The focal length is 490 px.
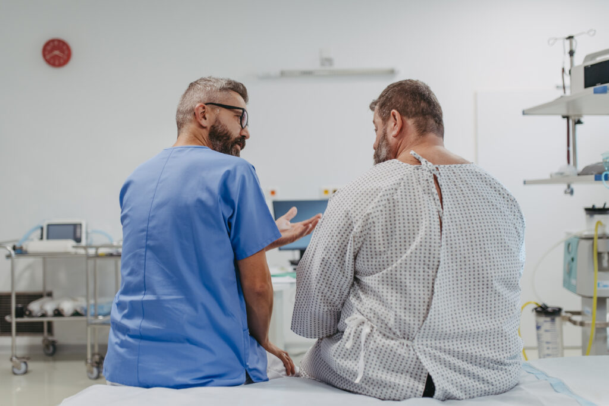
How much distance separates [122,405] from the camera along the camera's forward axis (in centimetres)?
102

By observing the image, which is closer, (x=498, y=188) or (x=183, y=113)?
(x=498, y=188)

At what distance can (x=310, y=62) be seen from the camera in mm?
3863

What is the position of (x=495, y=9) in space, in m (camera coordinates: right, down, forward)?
(1.50, -1.53, 3.83)

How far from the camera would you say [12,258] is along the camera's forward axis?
3.25 m

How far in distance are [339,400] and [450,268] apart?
389 mm

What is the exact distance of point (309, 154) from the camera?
3887 mm

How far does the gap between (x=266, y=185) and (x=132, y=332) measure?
275cm

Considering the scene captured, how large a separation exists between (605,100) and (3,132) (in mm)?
4102

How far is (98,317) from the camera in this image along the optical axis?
330cm

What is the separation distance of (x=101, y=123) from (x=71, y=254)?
3.62 ft

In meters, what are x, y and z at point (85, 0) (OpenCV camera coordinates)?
(-1.74, -1.60, 3.85)

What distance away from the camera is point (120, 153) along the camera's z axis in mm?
3863

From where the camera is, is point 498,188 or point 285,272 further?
point 285,272

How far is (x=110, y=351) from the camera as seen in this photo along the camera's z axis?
4.05ft

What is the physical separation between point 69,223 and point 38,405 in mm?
1366

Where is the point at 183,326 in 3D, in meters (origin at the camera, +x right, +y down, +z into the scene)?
(-0.29, 0.29, 1.16)

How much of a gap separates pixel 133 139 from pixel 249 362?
9.94 ft

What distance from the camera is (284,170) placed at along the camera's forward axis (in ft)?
12.8

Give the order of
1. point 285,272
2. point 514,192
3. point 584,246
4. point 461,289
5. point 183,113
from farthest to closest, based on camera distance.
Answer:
point 514,192, point 285,272, point 584,246, point 183,113, point 461,289

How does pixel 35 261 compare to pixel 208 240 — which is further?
pixel 35 261

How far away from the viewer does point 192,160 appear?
1.25 meters

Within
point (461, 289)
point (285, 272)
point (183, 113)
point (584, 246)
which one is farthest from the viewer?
point (285, 272)
